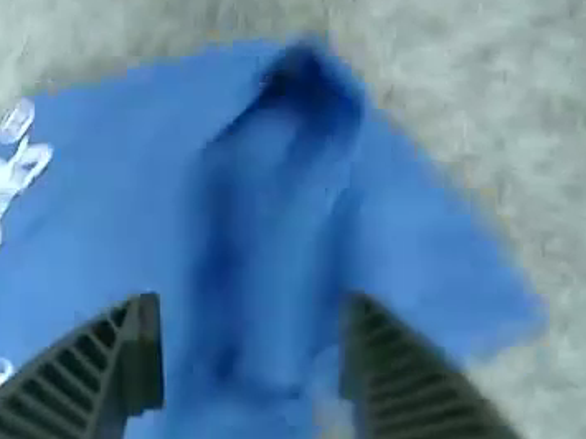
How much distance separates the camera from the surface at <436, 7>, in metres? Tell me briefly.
From where the picture was taken, the surface at <436, 7> is about 0.277 m away.
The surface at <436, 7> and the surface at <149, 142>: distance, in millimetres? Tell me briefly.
The distance from the surface at <436, 7> to the surface at <149, 142> is 116 mm.
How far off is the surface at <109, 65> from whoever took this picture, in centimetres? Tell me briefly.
The z-distance from the camera to the surface at <109, 65> is 27.4 cm.
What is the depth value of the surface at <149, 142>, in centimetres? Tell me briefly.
The surface at <149, 142> lies at roughly 26.7 cm from the camera.
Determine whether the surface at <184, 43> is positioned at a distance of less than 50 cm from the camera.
yes
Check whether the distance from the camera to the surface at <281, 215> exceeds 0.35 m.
no
